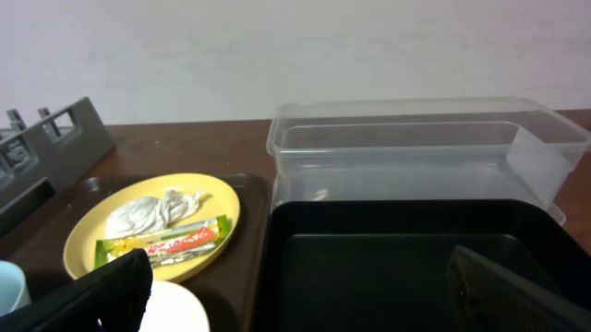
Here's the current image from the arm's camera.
Projected onto the approach axis, the distance from the fingertips to the yellow plate seen at <220, 204> comes to 24.5 cm.
Horizontally, the yellow plate seen at <220, 204> is offset from the gripper to the left.
